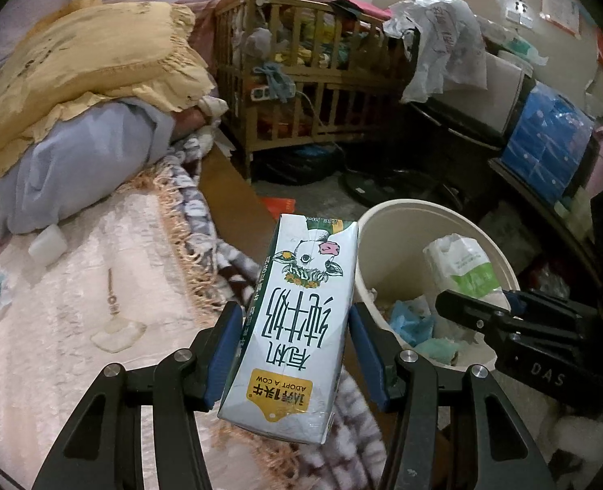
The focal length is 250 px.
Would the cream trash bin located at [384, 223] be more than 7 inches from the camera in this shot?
yes
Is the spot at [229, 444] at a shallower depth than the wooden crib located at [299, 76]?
yes
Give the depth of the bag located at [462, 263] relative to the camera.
about 155 millimetres
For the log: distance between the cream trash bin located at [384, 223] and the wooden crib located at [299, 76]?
about 749 millimetres
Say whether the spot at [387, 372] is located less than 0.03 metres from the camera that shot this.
no
